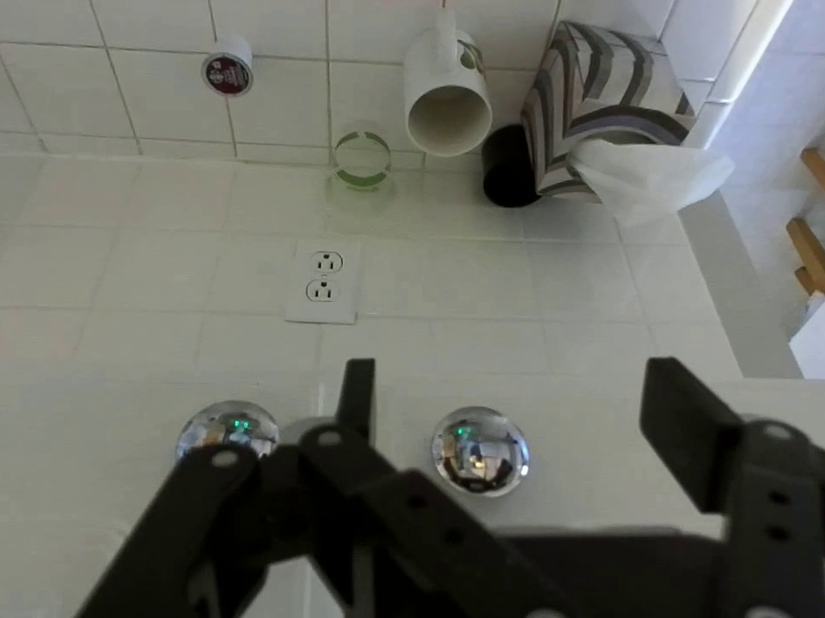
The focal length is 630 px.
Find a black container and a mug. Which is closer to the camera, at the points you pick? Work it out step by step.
Black container: pixel (507, 161), depth: about 68.1 cm
Mug: pixel (449, 112), depth: about 61.1 cm
Depths: 61.1 < 68.1
Closer: mug
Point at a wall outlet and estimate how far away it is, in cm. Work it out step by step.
Pixel: (323, 281)
Edge pixels: (288, 279), (357, 284)
Apparent size = sqrt((357 - 288)^2 + (284 - 279)^2) = 69 px
Physical size: about 7.2 cm
Depth = focal length * physical size / apparent size = 630 * 7.2 / 69 = 65.7 cm
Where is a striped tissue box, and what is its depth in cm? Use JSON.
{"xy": [606, 95], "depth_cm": 54.5}
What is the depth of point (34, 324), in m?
0.60
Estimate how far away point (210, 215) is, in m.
0.70
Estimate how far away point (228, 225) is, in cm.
69.2
